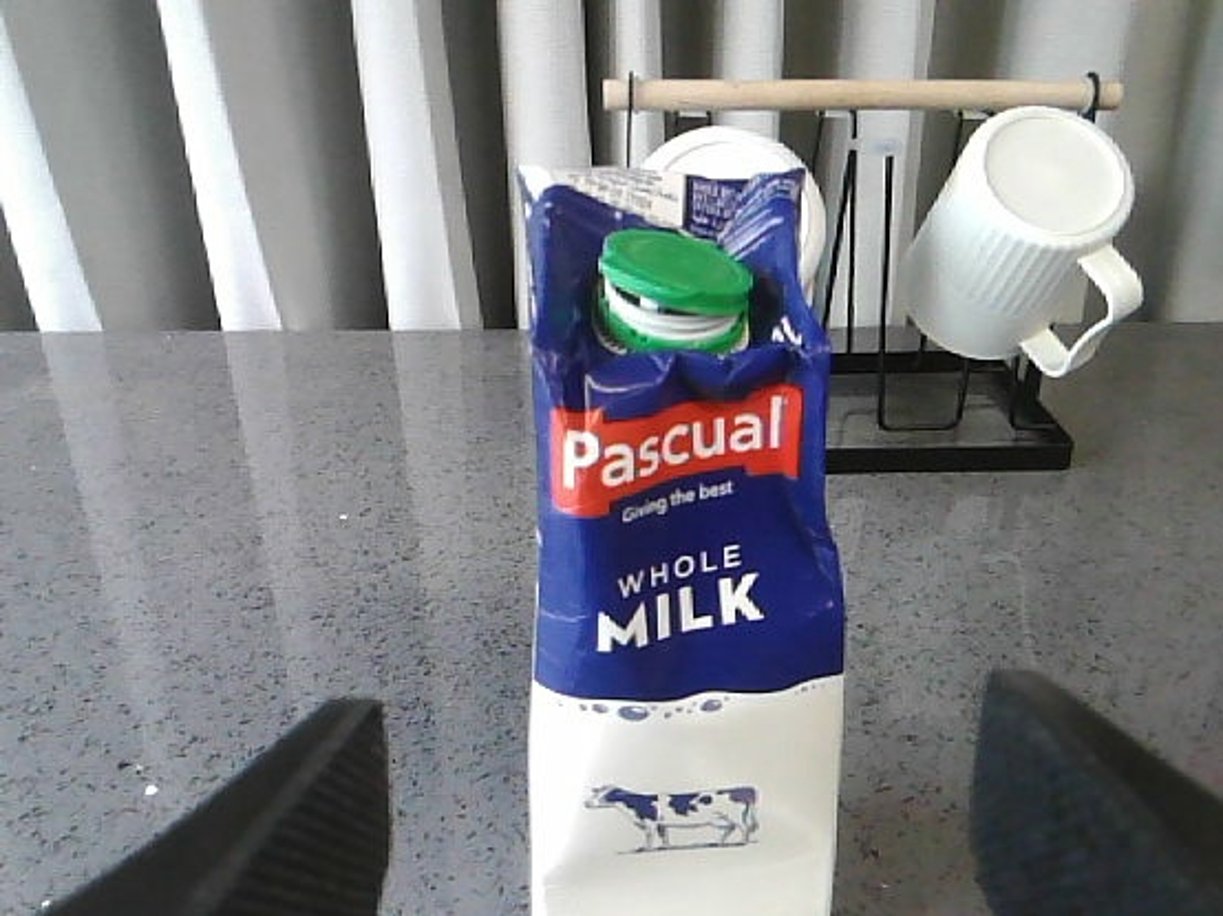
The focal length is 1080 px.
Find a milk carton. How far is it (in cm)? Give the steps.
Location: (689, 616)
Endpoints: (539, 589), (839, 586)
Size in pixels = √((839 − 539)² + (589 − 586)²) = 300 px
Real size ≈ 6.3 cm
Depth = focal length × real size / size in pixels = 1080 × 6.3 / 300 = 22.7 cm
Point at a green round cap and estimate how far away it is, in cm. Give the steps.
Location: (674, 270)
Endpoints: (603, 249), (747, 292)
Size in pixels = √((747 − 603)² + (292 − 249)²) = 150 px
Real size ≈ 2.9 cm
Depth = focal length × real size / size in pixels = 1080 × 2.9 / 150 = 20.9 cm
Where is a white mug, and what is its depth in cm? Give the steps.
Location: (1032, 204)
Endpoints: (979, 358), (1102, 134)
Size in pixels = √((1102 − 979)² + (358 − 134)²) = 256 px
Real size ≈ 11.5 cm
Depth = focal length × real size / size in pixels = 1080 × 11.5 / 256 = 48.5 cm
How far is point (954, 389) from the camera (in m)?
0.627
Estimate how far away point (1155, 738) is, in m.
0.377
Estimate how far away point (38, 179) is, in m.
0.655
